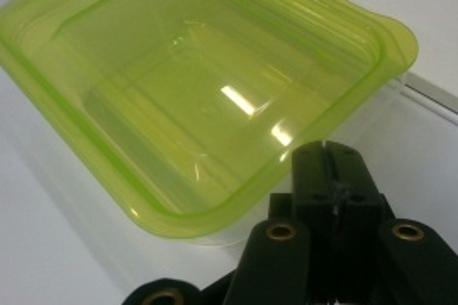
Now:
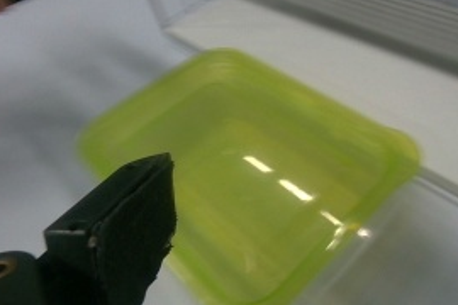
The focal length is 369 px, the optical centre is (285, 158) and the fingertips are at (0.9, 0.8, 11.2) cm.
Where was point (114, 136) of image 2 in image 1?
[37, 26]
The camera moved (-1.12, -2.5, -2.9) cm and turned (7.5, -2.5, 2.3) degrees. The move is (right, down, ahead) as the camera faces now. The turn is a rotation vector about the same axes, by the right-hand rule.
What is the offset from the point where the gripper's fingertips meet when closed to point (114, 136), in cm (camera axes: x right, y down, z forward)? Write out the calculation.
In image 1: (37, 26)
Lens distortion: small
With the camera's turn undone = (37, 26) rotated by (-7.5, 2.5, -2.3) degrees = (64, 90)
Parallax in x = 64 - 114 = -50 px
Pixels from centre = 64 - 285 = -221 px
Depth = (focal length · move right - pixels from centre · move ahead) / parallax = (369 · (-1.12) - (-221) · (-2.9)) / (-50) = (-413.28 - 640.9) / (-50) = -1054.18 / (-50) = 21.1 cm
Right of the camera = (x - centre x) · depth / focal length = (114 - 285) · 21.1 / 369 = -9.8 cm
Down from the camera = (y - centre y) · depth / focal length = (136 - 158) · 21.1 / 369 = -1.3 cm
From the fingertips = (right, down, depth) - fingertips = (-9.8, -1.3, 21.1) - (0.9, 0.8, 11.2) = (-10.7, -2.1, 9.9) cm
Would the fingertips close on that exact spot? no
